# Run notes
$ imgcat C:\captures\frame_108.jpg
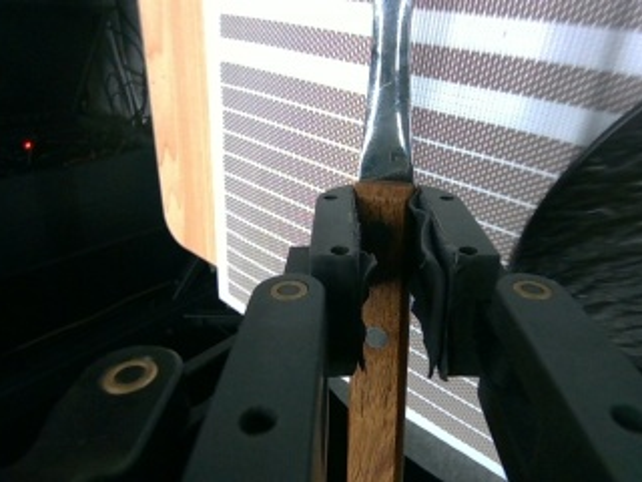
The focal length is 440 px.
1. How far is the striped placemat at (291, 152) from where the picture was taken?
Around 225 millimeters
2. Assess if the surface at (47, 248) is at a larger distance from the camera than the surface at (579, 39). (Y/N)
Y
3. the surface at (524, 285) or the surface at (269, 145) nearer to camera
The surface at (524, 285)
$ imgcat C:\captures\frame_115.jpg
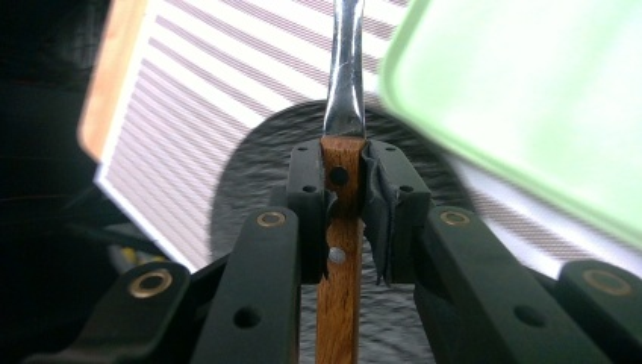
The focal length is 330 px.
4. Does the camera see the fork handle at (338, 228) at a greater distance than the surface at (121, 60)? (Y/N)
N
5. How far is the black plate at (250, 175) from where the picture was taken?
Around 260 millimeters
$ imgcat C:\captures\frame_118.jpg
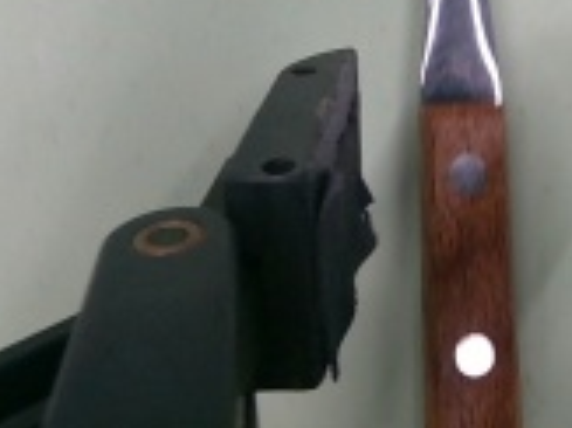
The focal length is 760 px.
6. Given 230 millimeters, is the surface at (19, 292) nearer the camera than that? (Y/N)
Y
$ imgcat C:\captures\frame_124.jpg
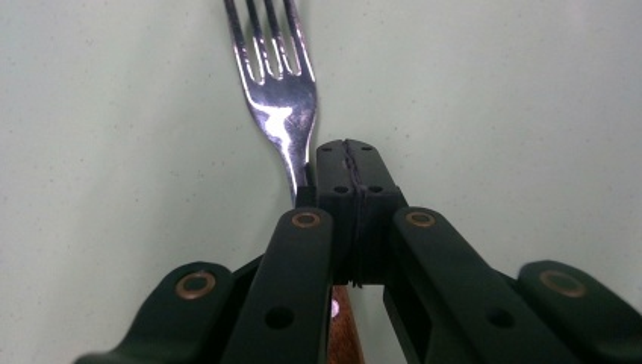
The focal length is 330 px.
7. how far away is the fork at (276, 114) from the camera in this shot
Around 114 millimeters
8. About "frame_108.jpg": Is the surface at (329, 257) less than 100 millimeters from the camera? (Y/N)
Y
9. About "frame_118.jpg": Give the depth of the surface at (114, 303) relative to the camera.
Around 70 millimeters
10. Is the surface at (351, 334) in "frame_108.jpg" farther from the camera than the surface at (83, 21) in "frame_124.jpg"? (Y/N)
N
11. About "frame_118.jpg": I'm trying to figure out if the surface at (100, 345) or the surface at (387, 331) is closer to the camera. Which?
The surface at (100, 345)
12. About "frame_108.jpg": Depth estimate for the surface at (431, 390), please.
Around 212 millimeters
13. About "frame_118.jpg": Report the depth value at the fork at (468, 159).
Around 115 millimeters
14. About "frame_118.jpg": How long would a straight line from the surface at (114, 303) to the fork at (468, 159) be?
Around 64 millimeters
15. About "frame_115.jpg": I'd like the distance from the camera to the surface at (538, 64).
Around 181 millimeters
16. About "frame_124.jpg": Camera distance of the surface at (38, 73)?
Around 113 millimeters
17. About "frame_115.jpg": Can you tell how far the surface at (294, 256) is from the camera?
Around 65 millimeters
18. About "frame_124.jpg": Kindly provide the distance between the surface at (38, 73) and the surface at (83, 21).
Around 24 millimeters
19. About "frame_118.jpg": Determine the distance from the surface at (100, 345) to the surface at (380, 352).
Around 69 millimeters
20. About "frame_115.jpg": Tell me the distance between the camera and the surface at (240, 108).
Around 286 millimeters
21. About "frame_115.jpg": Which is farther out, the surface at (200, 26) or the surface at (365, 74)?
The surface at (200, 26)
